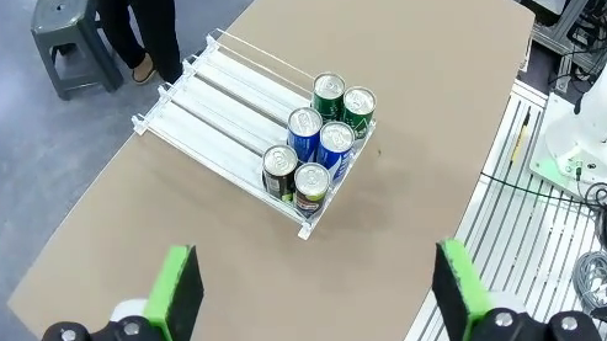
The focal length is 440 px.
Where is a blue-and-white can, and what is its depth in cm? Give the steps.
Pixel: (336, 137)
Endpoints: (319, 147), (349, 154)
Apparent span = √((349 − 319)² + (154 − 147)²) = 31 px
Physical span ≈ 4.6 cm
Distance = focal length × physical span / apparent span = 440 × 4.6 / 31 = 65.3 cm
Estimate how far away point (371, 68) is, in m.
0.892
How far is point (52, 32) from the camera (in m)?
1.503
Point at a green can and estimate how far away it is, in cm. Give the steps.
Pixel: (358, 100)
Endpoints: (355, 134), (361, 88)
Apparent span = √((361 − 355)² + (134 − 88)²) = 46 px
Physical span ≈ 7.7 cm
Distance = focal length × physical span / apparent span = 440 × 7.7 / 46 = 73.7 cm
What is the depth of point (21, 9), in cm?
207.4
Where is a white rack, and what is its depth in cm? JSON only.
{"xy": [224, 112], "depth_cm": 81.4}
